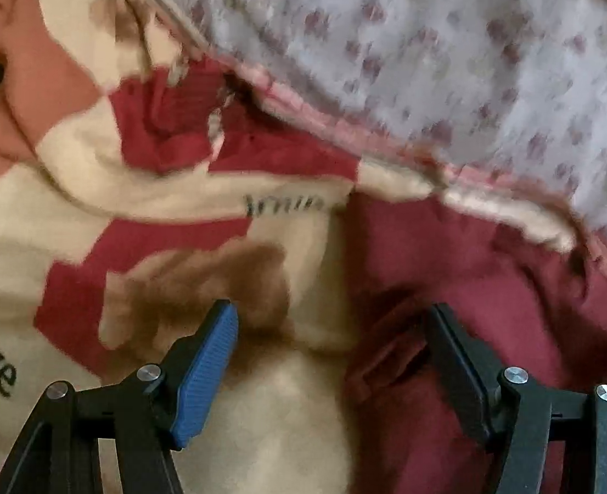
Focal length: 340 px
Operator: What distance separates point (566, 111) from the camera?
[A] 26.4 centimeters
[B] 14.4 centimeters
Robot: [A]
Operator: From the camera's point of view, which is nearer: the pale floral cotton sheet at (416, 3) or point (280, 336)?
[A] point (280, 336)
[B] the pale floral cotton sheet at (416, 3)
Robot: [A]
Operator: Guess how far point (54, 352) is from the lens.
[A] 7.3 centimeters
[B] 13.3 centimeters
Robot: [B]
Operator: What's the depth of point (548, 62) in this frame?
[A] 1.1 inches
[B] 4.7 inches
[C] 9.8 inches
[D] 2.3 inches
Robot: [C]
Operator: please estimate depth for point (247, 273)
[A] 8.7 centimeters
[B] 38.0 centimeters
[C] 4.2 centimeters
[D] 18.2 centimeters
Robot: [D]
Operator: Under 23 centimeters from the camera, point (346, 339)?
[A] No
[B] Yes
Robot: [B]
